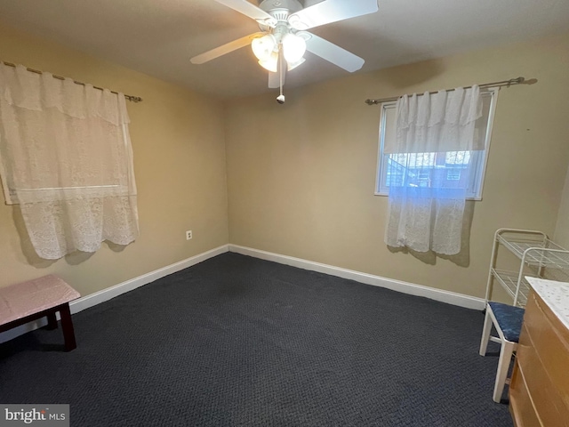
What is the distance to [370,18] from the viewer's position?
4.94 feet

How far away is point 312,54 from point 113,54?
65.9 inches

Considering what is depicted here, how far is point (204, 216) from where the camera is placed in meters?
3.28

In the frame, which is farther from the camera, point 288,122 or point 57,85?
point 288,122

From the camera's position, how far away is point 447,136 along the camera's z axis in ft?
6.65

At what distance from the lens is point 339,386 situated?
55.4 inches

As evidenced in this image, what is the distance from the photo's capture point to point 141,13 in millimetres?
1480

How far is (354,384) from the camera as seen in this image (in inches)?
55.9

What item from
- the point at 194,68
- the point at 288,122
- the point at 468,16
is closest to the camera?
the point at 468,16

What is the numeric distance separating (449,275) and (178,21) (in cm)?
298

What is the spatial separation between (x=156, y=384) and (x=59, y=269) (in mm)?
1398

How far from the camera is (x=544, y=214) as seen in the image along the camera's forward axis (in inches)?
73.6

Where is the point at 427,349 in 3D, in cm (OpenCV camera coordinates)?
(101, 96, 170)

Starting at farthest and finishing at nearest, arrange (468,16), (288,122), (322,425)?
(288,122) > (468,16) > (322,425)

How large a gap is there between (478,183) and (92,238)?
134 inches

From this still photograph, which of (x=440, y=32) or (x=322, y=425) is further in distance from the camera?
(x=440, y=32)

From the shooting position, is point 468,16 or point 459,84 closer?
point 468,16

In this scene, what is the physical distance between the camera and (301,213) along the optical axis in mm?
3002

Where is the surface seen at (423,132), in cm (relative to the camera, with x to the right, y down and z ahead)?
(123, -71, 211)

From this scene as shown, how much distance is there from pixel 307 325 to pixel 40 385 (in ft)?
5.57

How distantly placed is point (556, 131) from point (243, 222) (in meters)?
3.23

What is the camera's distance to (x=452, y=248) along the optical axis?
2.12m

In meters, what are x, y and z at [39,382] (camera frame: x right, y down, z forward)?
(-1.43, 0.99, 1.40)
